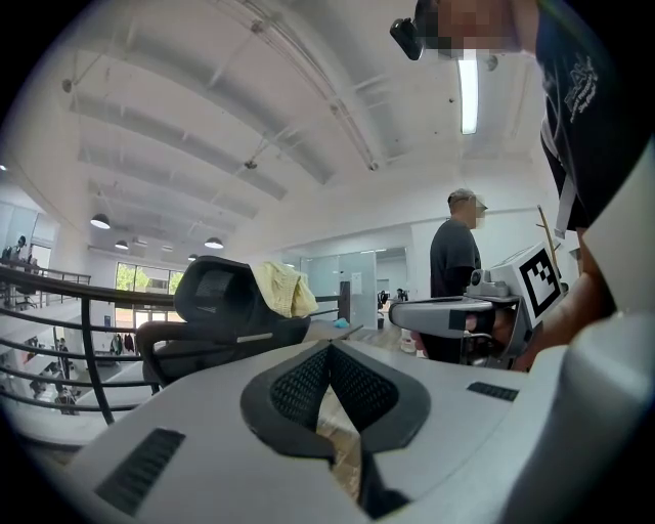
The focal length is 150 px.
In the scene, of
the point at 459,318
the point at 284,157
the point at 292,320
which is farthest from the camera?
the point at 284,157

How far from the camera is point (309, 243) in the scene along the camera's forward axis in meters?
3.58

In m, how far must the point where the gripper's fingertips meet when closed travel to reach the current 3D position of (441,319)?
0.10

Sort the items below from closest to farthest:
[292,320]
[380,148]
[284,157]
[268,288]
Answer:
1. [268,288]
2. [292,320]
3. [380,148]
4. [284,157]

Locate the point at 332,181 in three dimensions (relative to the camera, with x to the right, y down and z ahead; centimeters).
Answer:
(11.2, -186.6, 329.4)

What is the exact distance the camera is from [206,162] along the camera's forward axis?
2.37 metres

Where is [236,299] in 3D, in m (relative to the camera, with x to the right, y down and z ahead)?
(-0.210, 0.085, 0.325)

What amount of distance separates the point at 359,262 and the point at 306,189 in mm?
2771

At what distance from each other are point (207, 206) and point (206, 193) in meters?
0.57

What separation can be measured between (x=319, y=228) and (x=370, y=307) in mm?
2977

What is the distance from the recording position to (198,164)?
251.4 centimetres

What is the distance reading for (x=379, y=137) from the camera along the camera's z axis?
208.4 centimetres

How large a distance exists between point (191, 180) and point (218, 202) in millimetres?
992

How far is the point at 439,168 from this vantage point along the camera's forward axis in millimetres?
2093

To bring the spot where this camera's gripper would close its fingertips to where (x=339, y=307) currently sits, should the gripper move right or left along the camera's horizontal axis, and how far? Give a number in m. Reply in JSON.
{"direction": "right", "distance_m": 0.220}

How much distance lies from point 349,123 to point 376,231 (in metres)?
1.93

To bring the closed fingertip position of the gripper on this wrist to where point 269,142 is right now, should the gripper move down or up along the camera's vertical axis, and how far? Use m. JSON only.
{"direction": "up", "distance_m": 1.764}

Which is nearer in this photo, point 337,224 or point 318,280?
point 337,224

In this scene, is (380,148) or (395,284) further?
(395,284)

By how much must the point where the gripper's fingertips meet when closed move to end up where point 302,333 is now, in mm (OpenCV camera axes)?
(-94, 191, 397)

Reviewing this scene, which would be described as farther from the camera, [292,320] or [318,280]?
[318,280]

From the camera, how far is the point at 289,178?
11.380 feet

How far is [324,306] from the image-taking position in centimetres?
434.5

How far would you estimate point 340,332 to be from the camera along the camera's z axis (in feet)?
4.40

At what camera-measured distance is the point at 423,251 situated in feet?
7.61

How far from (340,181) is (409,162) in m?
1.48

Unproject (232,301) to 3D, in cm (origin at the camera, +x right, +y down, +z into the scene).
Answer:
(-22.1, 9.0, 32.5)
